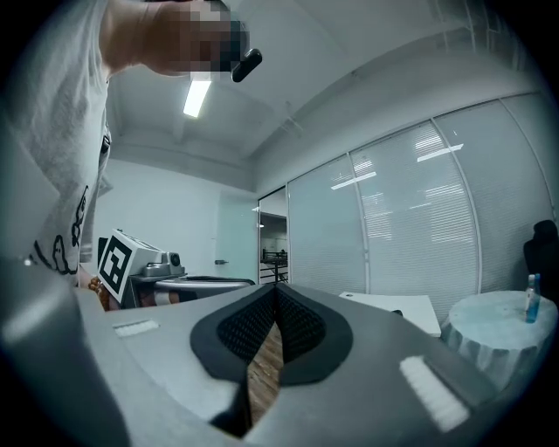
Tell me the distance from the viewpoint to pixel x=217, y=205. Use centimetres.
Roughly 254.3 cm
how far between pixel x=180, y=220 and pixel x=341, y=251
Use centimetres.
Roughly 267.5 cm
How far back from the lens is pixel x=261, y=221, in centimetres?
Roughly 319.0 cm
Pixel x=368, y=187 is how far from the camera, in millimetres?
Roughly 1437 mm
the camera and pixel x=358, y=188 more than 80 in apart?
Nope
